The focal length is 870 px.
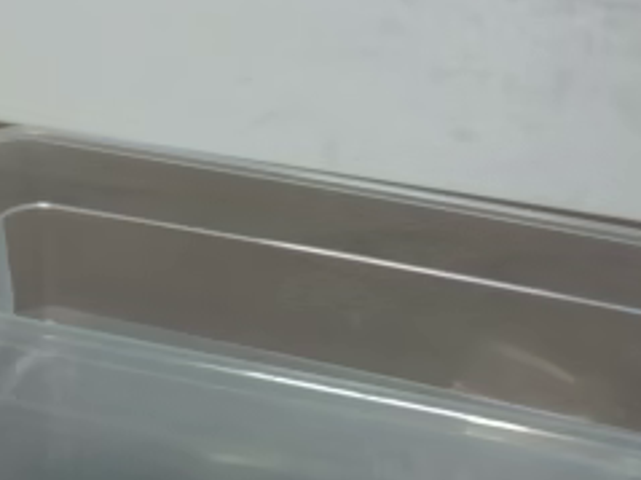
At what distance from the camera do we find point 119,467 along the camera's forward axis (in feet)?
0.887

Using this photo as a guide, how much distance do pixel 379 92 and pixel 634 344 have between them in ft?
0.948

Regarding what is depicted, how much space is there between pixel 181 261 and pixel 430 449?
16.8 centimetres

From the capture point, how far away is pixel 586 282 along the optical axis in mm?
349

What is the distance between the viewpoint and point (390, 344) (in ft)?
1.245

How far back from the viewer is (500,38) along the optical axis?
56.7cm

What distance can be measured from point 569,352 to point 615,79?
268mm

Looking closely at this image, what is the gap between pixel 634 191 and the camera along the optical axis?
59.9 centimetres

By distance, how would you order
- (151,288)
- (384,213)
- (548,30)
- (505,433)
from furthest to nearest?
(548,30)
(151,288)
(384,213)
(505,433)

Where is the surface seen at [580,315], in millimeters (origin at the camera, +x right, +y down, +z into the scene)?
(104, 31, 355)

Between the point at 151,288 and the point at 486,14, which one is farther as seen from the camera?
the point at 486,14

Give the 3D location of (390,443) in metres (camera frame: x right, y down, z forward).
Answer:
(0.019, 0.058, 0.245)

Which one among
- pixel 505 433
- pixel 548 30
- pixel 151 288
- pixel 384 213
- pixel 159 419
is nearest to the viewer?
pixel 505 433

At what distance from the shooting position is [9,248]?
36.1 centimetres

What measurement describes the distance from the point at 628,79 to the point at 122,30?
33.5 cm

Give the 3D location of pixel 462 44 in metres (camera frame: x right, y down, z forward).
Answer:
(0.090, -0.125, 0.571)

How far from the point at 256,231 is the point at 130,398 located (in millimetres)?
123

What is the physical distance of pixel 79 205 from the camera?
36.8 centimetres

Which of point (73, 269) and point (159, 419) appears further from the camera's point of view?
point (73, 269)

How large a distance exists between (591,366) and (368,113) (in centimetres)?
28.3

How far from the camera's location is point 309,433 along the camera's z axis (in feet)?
0.816

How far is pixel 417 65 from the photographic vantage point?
0.581m

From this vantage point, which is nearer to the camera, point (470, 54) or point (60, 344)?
point (60, 344)
